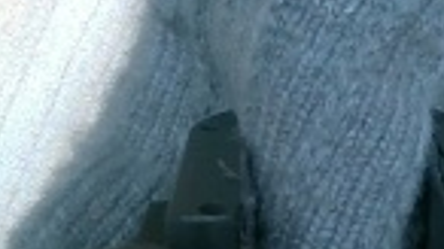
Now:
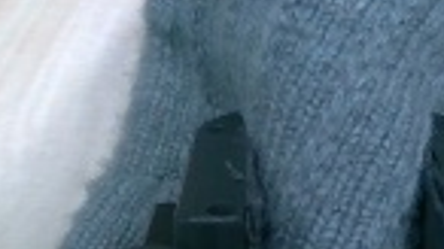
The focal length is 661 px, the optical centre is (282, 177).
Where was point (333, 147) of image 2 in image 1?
moved
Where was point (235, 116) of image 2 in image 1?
moved
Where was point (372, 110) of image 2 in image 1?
moved
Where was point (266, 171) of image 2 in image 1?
moved
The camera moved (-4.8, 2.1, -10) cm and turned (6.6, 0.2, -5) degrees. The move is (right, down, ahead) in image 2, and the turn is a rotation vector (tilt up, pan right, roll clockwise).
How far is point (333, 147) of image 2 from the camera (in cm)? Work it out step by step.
Match in image 1: it moved, so can't triangulate
Estimated depth ≈ 9.4 cm
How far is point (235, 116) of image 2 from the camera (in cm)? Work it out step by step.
Match in image 1: it moved, so can't triangulate
Estimated depth ≈ 10.9 cm
